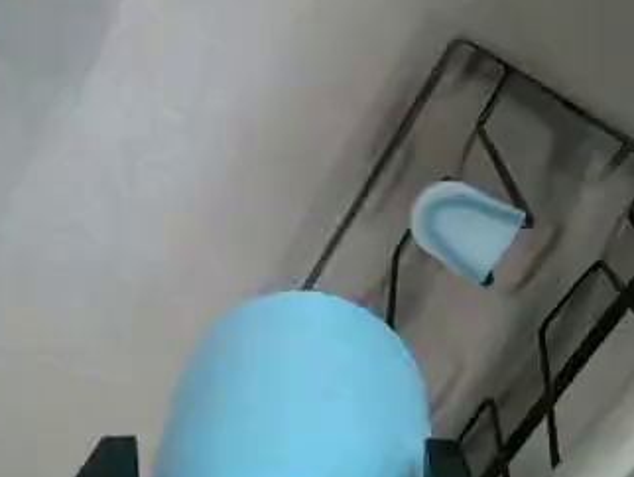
How far back from the lens is the spot at pixel [430, 265]? [inches] Roughly is fine.
around 14 inches
From where this photo was taken, how far away is the holder located at [589, 312]? [inches] Roughly is fine.
around 14 inches
Which one is less deep in the scene, the spot at pixel [532, 85] or the spot at pixel [426, 231]?
the spot at pixel [426, 231]
Could you estimate how far the spot at pixel [44, 227] is from the camera? [inches] Roughly is fine.
around 14 inches
In this picture, how far from the camera is the spot at pixel [536, 302]? [inches] Roughly is fine.
around 14 inches
Please tell me the depth of the spot at pixel [579, 247] as seen from the camera. [inches] Roughly is fine.
around 14 inches
Need depth of the spot at pixel [469, 113] from the camera. [inches] Roughly is fine.
around 13 inches
